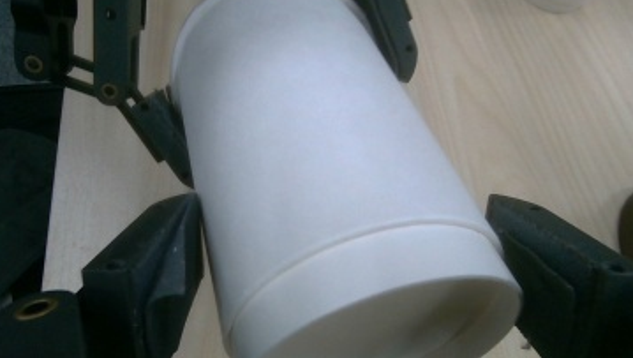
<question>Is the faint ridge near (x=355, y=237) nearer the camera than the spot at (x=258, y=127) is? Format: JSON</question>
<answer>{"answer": true}</answer>
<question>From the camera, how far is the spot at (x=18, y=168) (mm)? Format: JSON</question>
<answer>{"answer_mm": 277}</answer>
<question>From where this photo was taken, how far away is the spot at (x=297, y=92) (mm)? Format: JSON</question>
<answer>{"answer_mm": 97}</answer>
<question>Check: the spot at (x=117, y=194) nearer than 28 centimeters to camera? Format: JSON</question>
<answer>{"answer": true}</answer>
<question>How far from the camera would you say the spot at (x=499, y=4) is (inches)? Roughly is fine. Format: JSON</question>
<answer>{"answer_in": 12}</answer>
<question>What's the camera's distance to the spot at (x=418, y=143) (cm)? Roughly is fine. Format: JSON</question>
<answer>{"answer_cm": 9}</answer>
